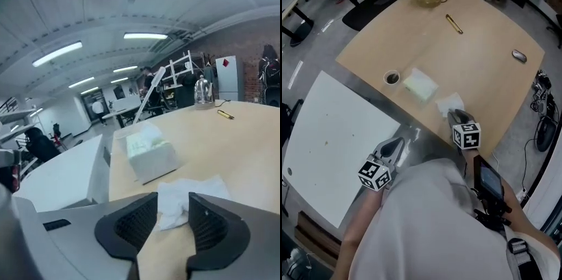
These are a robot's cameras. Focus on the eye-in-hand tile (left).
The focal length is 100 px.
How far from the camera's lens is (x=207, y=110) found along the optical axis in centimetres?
56.5

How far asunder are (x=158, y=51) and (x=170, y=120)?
4677 millimetres

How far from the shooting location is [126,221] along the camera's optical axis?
0.219 ft

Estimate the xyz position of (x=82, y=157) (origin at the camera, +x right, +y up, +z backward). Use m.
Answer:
(-0.286, -0.084, -0.505)

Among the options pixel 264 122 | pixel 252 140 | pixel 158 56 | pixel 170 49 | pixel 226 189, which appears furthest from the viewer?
pixel 158 56

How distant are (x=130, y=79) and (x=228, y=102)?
6234 millimetres

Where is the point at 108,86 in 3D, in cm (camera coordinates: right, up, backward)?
(-197.8, 312.0, -595.7)

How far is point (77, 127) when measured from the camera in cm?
615.5

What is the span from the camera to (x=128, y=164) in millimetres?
327

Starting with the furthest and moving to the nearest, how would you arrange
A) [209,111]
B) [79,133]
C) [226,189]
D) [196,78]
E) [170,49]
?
[79,133] → [170,49] → [196,78] → [209,111] → [226,189]

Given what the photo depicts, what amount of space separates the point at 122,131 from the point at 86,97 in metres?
7.061

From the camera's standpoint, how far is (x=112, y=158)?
1.292 ft

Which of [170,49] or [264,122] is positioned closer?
[264,122]

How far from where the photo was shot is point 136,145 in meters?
0.228

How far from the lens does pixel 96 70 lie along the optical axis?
15.576ft

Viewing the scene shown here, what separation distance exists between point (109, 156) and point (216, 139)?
2.023 feet

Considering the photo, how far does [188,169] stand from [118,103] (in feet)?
8.116

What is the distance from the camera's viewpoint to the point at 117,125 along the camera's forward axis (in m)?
4.879

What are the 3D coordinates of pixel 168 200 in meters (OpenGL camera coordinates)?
(0.044, -0.106, -0.160)

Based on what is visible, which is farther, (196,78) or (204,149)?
(196,78)

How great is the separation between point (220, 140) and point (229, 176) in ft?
0.495

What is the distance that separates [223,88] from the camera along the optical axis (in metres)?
1.873
